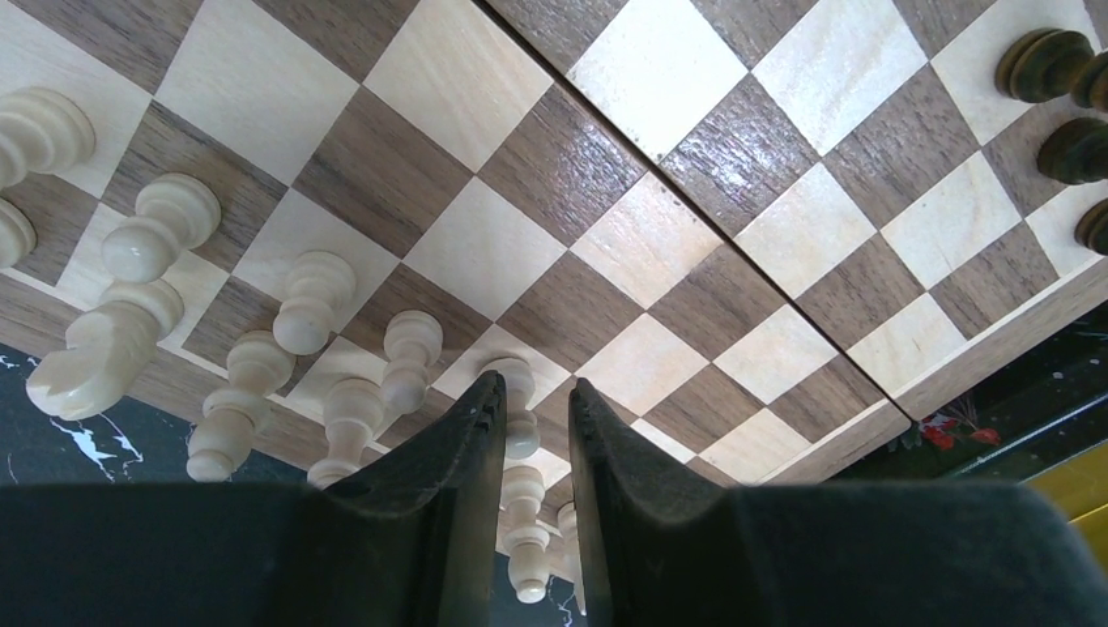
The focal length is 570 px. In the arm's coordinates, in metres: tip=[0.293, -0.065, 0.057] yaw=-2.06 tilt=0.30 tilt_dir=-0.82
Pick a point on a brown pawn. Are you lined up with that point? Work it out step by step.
Brown pawn: at (1074, 149)
Where the gripper would land: (529, 348)
Gap right in the image ≈ 0.133 m
Gap up in the image ≈ 0.056 m
Image right, in the arm's axes = (cos(yaw), sin(yaw)) = (cos(-2.06), sin(-2.06)) = (-0.470, -0.883)
Image up, in the arm's axes = (-sin(yaw), cos(yaw)) = (0.883, -0.470)
Move = gap right × image right + gap up × image up = 0.133 × (-0.470, -0.883) + 0.056 × (0.883, -0.470) = (-0.013, -0.144) m
New position = tip + move = (0.293, -0.065) + (-0.013, -0.144) = (0.280, -0.209) m
Distance to move = √((-0.013)² + (-0.144)²) = 0.145 m
Lined up (within 0.02 m)? 0.145 ≥ 0.02, so no
